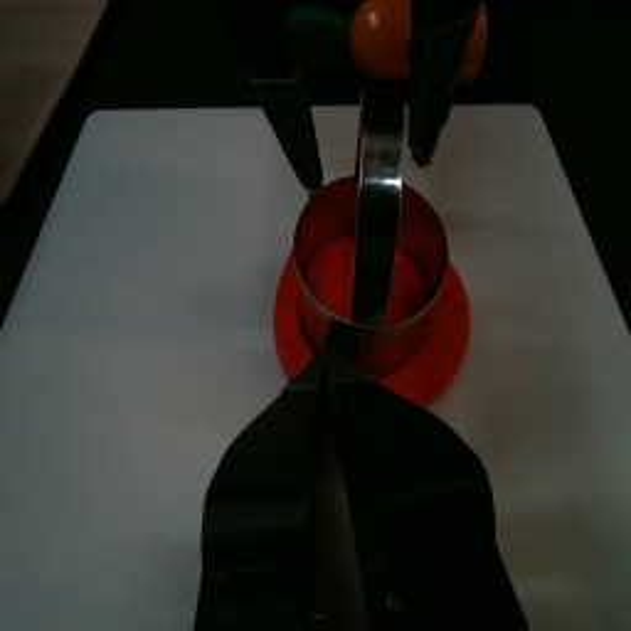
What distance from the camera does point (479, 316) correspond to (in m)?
0.159

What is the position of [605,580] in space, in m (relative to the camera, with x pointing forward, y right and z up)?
(0.118, 0.090, -0.062)

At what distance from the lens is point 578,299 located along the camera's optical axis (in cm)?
16.2

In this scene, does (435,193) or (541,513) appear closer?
(541,513)

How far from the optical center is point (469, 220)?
7.15 inches

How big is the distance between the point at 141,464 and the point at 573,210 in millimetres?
208

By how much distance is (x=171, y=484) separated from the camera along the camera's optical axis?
5.28 inches

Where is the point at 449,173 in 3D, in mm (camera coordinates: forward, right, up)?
(196, 68, 54)

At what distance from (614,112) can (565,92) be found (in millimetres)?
27

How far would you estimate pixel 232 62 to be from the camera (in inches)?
9.76

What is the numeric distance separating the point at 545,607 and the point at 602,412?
0.059m

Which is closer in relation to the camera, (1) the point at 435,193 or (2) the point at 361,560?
(2) the point at 361,560

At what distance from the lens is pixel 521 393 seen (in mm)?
145

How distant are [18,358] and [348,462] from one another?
140 millimetres

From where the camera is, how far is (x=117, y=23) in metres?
0.272

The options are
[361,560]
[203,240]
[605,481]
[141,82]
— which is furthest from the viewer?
[141,82]

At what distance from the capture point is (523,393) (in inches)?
5.71

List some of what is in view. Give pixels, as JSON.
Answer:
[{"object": "dough", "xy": [432, 346]}, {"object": "orange toy", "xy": [388, 30]}]
